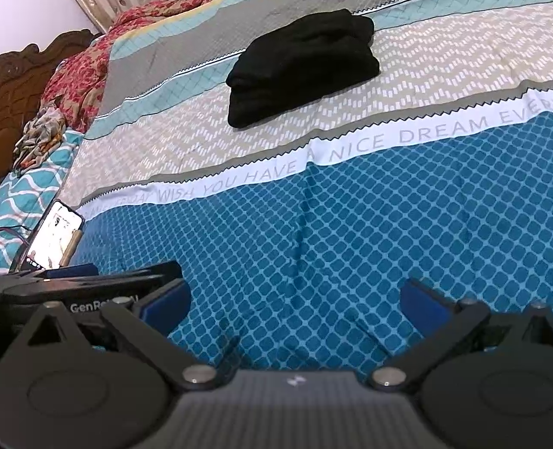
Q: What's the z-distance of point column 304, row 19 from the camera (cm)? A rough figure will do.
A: 45 cm
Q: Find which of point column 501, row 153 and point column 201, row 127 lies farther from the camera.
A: point column 201, row 127
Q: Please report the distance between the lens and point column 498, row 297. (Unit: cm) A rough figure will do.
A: 18 cm
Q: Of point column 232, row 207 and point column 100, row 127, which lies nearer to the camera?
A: point column 232, row 207
